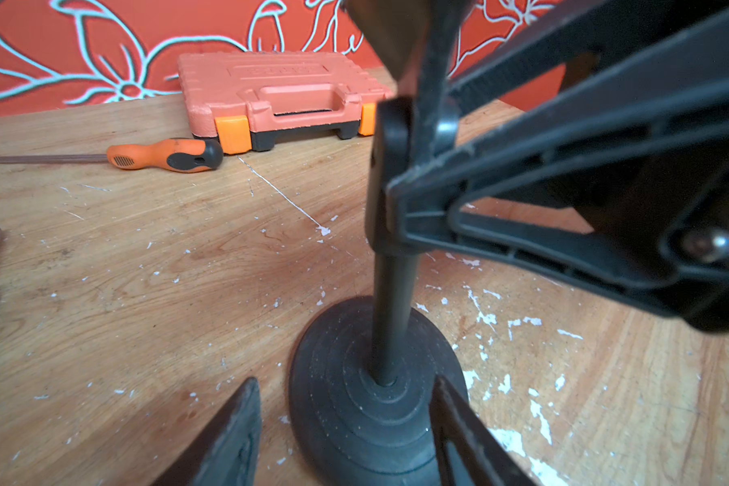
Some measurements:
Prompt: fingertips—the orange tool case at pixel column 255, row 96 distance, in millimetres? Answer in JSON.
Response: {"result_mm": 322}

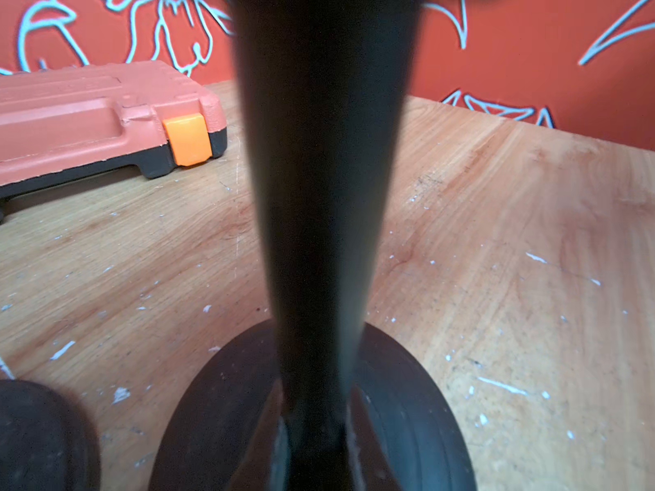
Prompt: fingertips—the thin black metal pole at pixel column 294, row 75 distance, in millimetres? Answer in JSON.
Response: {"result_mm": 93}

